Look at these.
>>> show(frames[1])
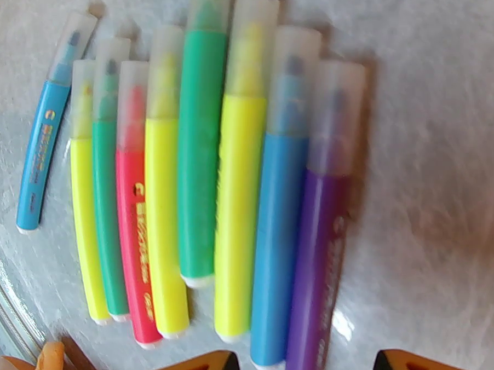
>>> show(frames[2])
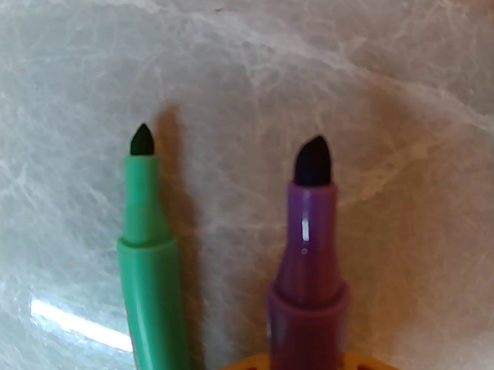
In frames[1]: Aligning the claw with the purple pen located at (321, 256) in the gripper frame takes 0.6 cm to the right and 0.4 cm up.
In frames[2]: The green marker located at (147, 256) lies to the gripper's left.
